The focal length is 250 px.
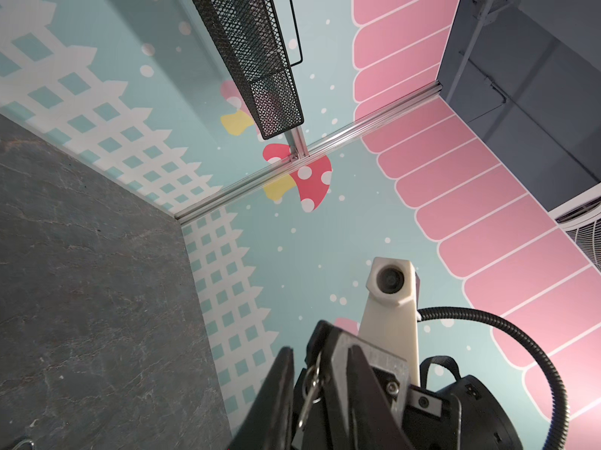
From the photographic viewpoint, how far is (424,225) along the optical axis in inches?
26.67

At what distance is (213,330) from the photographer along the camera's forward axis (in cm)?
70.7

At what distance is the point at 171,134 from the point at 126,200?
171 mm

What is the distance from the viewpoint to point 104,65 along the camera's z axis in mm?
441

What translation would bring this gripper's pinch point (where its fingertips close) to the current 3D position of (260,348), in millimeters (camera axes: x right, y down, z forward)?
(-105, 250, 574)

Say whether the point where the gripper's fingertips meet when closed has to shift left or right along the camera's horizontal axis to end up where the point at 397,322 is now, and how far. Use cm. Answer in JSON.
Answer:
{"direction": "right", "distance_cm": 6.7}

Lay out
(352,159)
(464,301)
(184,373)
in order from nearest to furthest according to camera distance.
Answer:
(184,373)
(464,301)
(352,159)

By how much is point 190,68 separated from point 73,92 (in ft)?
0.635

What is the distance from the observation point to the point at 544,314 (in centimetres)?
55.1

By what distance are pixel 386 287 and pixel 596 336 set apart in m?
0.693

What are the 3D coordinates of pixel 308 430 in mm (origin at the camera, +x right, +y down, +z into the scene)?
(4, 88, 118)

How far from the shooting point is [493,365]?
542mm

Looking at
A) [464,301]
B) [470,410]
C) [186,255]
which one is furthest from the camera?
[186,255]

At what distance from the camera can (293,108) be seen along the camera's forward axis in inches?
17.17

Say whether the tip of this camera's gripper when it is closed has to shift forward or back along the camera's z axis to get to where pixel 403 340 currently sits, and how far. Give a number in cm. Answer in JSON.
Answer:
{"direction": "forward", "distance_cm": 8.4}

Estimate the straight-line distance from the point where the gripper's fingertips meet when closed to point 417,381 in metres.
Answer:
0.115

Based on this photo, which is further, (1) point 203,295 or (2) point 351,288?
(1) point 203,295

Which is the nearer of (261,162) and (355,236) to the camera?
(355,236)

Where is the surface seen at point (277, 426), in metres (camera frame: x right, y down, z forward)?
(-0.005, 0.046, 0.063)

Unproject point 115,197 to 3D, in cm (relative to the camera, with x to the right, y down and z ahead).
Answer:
(-38.7, -5.6, 56.1)

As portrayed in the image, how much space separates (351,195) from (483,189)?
37.2cm

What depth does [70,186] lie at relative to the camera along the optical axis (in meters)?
0.461

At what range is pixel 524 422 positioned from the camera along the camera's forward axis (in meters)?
0.501

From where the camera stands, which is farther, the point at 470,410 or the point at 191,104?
the point at 191,104

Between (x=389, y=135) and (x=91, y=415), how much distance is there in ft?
2.855

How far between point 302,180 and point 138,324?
0.540m

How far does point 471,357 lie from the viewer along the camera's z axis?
0.556 m
